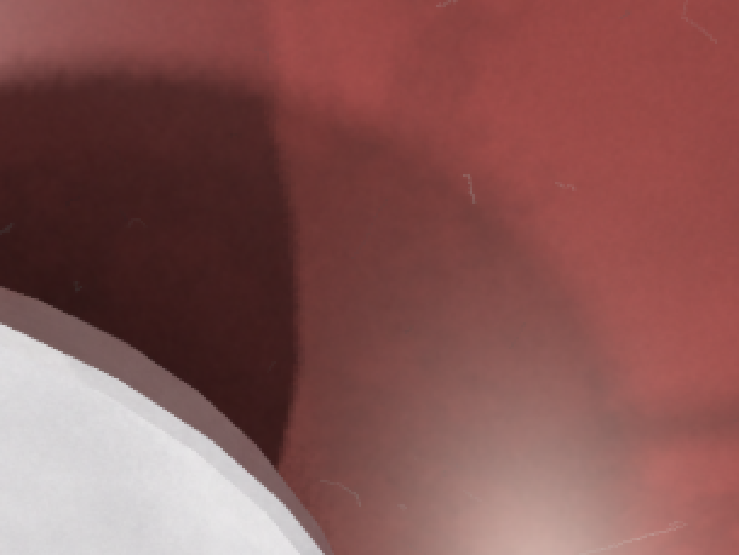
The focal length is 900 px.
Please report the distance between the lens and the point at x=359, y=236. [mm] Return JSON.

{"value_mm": 146}

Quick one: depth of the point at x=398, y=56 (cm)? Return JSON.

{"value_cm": 13.1}

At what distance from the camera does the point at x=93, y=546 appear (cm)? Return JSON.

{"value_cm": 17.9}

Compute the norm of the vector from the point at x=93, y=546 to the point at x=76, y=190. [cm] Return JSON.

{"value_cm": 7.6}

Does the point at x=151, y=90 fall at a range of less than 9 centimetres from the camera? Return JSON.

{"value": false}

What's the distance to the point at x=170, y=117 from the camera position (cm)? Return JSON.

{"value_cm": 13.8}

